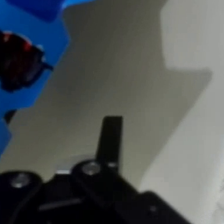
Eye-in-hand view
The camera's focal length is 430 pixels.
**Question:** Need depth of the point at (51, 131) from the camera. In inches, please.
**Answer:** 7.7 inches

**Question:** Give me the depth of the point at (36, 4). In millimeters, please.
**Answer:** 121 millimeters

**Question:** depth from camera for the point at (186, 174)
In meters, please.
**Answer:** 0.202 meters

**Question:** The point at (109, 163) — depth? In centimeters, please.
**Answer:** 12.6 centimeters

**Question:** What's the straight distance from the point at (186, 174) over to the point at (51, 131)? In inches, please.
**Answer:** 2.6 inches

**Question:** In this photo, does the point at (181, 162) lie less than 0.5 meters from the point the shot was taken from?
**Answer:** yes

